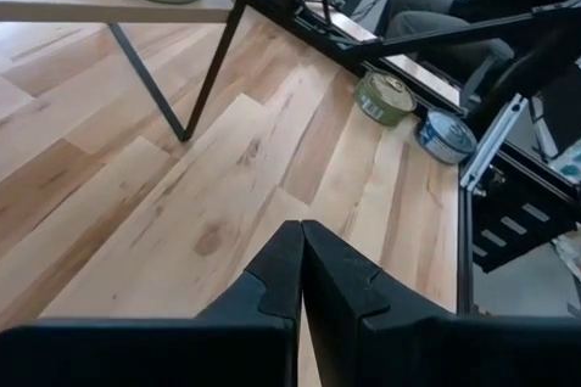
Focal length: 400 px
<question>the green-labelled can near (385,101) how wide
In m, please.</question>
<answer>around 0.082 metres</answer>
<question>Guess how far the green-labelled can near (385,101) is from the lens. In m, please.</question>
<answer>around 0.552 metres</answer>
